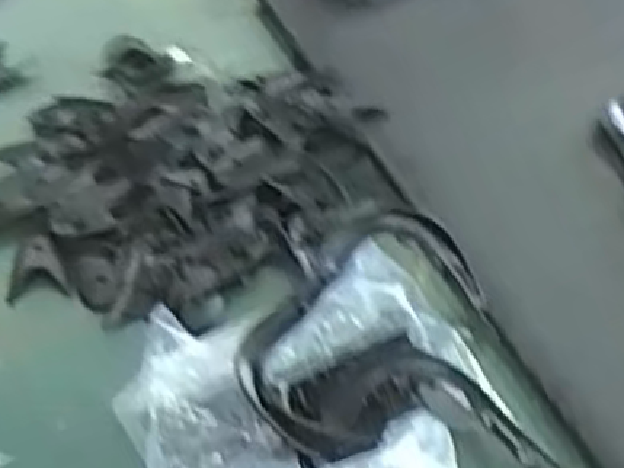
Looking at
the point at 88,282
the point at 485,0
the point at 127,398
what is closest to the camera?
the point at 127,398

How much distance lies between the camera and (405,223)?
0.687 m

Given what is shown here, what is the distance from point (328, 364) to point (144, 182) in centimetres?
21.3

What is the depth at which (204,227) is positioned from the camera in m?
0.731

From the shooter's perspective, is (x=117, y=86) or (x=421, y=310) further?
(x=117, y=86)

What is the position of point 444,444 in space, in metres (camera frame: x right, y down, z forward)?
(0.074, 0.117, 0.571)

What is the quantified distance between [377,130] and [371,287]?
17.5cm

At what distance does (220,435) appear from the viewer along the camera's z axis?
60.6cm

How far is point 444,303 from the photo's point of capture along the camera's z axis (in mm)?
674

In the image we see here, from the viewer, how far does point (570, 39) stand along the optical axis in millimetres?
886

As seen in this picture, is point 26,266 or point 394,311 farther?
point 26,266

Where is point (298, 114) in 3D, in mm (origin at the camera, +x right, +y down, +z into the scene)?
(-9, -92, 812)

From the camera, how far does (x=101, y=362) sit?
0.677m

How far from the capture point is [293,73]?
2.758 feet

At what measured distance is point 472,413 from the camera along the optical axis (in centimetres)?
61.6

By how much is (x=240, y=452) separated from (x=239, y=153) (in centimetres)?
26.3

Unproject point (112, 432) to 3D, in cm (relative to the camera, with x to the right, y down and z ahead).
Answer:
(-11.7, 11.9, 63.4)

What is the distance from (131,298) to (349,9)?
1.230 feet

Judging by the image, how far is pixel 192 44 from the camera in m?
0.897

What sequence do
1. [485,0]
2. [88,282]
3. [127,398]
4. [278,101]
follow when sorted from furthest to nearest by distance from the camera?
[485,0]
[278,101]
[88,282]
[127,398]

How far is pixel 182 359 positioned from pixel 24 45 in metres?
0.382

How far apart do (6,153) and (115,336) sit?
0.648ft

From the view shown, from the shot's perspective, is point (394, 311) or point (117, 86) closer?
point (394, 311)
